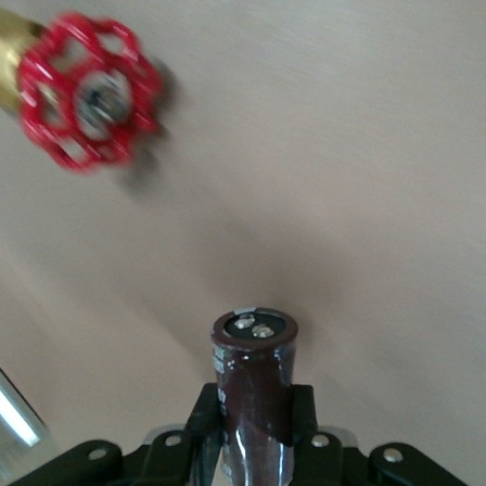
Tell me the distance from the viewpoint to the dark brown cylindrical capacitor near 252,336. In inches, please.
5.3 inches.

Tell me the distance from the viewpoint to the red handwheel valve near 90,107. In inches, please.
5.3 inches.

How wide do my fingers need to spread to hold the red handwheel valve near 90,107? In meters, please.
0.044 meters.

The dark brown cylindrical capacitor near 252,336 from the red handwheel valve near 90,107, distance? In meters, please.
0.090 meters.

